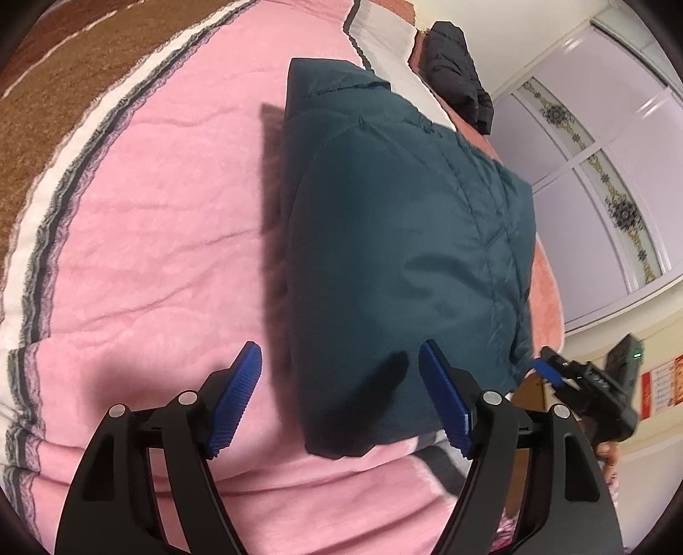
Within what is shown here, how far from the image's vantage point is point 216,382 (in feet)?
0.259

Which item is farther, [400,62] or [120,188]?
[400,62]

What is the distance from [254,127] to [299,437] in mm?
300

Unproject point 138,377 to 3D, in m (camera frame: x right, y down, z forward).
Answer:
(-0.129, 0.063, 0.125)

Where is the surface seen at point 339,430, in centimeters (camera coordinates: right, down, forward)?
(0.1, 8.4, 12.9)

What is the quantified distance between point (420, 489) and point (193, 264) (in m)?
0.299

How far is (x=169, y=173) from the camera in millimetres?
175

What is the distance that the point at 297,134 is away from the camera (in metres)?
0.182

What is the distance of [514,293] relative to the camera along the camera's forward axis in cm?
17.0

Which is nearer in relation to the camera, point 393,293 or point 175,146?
point 393,293

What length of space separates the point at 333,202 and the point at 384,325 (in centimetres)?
7.7

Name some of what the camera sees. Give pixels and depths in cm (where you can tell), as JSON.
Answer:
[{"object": "dark teal padded jacket", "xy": [406, 239], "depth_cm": 14.2}, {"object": "black garment", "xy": [457, 73], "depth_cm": 73.7}, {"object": "lilac wardrobe", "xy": [598, 141]}]

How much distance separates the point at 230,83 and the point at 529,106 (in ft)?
6.325

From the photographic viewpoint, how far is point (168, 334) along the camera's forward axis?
146 mm

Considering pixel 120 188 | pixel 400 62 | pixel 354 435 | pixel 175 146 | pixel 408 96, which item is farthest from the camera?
pixel 400 62

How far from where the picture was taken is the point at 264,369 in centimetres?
17.5

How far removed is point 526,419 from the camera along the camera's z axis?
0.198ft

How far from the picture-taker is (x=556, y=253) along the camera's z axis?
1081mm
